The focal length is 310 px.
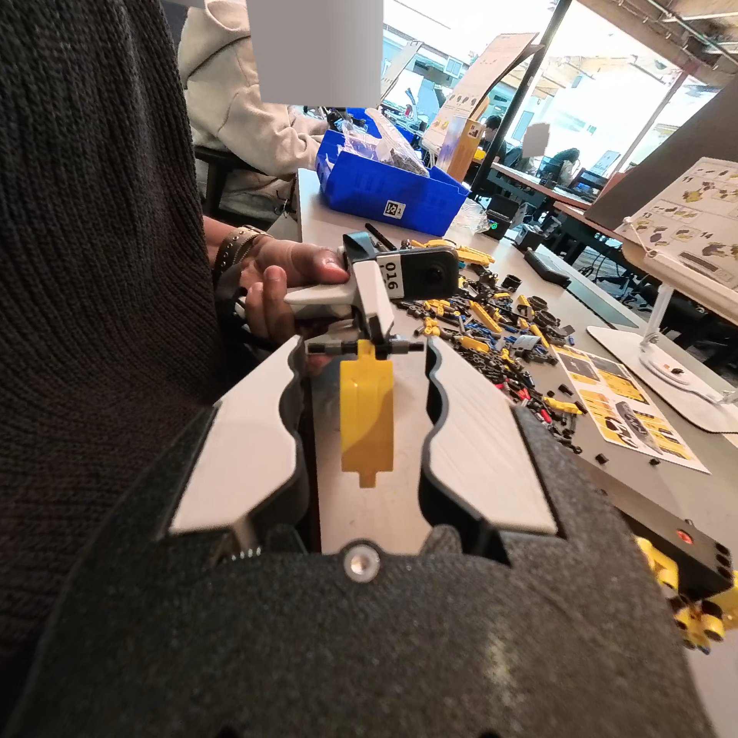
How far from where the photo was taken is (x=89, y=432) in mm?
152

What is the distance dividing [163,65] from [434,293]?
23.4cm

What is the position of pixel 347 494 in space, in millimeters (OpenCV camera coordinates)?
(-14, 81, 199)

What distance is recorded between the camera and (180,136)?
0.202 metres

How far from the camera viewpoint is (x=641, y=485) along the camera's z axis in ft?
0.945

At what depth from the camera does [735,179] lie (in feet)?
1.309

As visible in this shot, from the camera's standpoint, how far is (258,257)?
0.256m

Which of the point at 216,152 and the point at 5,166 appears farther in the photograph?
the point at 216,152

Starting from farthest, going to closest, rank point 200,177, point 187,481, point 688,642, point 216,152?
1. point 200,177
2. point 216,152
3. point 688,642
4. point 187,481

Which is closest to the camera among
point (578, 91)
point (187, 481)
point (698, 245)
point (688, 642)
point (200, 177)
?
point (187, 481)

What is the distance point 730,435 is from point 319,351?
1.866 ft

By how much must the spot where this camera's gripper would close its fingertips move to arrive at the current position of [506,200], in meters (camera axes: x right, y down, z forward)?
(0.363, -0.431, 0.668)

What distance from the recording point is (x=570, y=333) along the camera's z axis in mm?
470

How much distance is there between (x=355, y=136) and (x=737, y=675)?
2.963ft

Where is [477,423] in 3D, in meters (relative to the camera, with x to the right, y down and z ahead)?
(0.031, 0.015, 0.087)

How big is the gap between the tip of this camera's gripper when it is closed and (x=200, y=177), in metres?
1.241

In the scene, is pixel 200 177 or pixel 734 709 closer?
pixel 734 709

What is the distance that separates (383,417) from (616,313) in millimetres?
755

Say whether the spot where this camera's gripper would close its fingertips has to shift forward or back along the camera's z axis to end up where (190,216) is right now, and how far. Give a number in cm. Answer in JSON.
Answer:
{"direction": "forward", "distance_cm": 6.5}

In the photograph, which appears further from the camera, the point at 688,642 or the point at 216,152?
the point at 216,152

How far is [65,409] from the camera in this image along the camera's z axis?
149 mm

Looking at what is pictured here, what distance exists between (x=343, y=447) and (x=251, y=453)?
0.064 meters

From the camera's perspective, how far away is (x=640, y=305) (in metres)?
2.857

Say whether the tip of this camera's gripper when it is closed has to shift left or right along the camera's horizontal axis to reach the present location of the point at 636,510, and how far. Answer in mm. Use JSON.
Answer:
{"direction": "right", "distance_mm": 150}

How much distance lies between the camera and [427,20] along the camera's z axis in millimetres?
4646

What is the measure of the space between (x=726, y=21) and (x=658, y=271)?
774.6 centimetres

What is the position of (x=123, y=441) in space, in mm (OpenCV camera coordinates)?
(-127, 38, 160)
